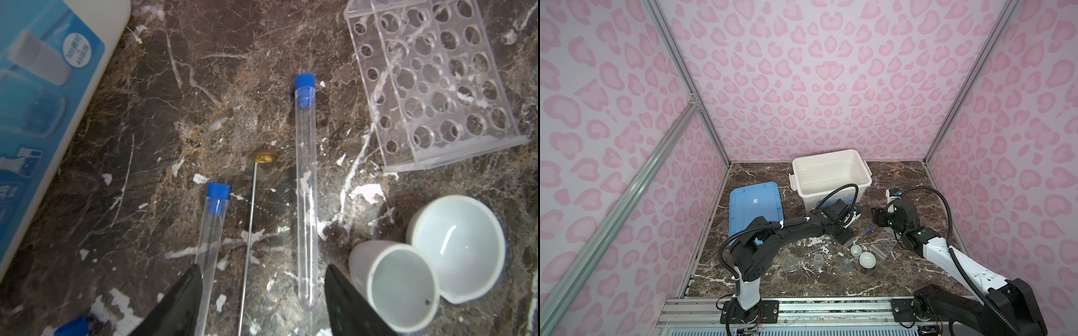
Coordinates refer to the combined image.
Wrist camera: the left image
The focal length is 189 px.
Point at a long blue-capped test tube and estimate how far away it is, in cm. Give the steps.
Pixel: (306, 189)
Opposite edges: (296, 191), (317, 191)
Span in pixels = 317 - 296 = 21 px
Physical span ≈ 1.6 cm
Distance from the camera = focal length × physical span / span in pixels = 189 × 1.6 / 21 = 14.4 cm
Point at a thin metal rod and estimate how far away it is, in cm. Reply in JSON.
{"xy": [251, 221], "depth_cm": 14.1}
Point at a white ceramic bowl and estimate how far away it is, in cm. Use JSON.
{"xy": [460, 247], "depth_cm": 13.6}
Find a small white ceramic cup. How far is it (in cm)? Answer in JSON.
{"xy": [393, 286], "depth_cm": 12.6}
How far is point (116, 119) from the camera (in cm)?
14.4
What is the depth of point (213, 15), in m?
0.155
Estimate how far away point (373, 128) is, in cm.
15.4
